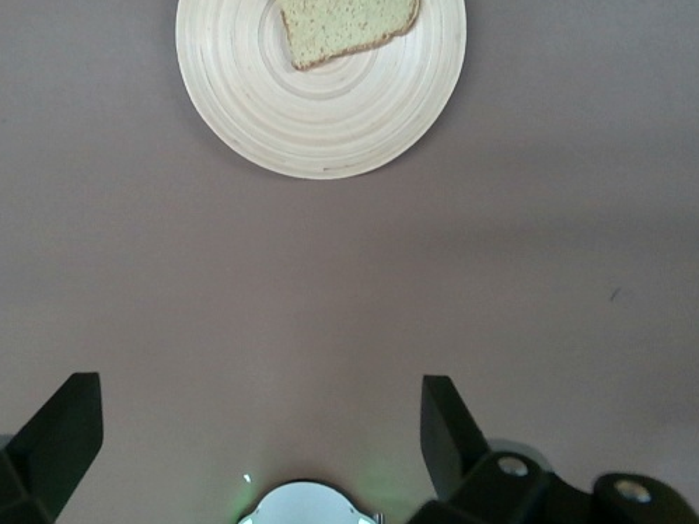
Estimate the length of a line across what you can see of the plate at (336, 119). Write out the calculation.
Real span: about 30.4 cm
Edges: (177, 28), (464, 28)
Span in pixels = 464 - 177 = 287 px
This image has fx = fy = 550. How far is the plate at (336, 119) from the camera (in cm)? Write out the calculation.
Depth = focal length * real span / span in pixels = 550 * 30.4 / 287 = 58.3 cm
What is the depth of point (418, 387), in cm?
68.2
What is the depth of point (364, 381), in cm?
68.6
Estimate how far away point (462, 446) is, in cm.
11.5
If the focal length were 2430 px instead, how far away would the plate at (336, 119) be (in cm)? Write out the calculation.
Depth = focal length * real span / span in pixels = 2430 * 30.4 / 287 = 257.4 cm
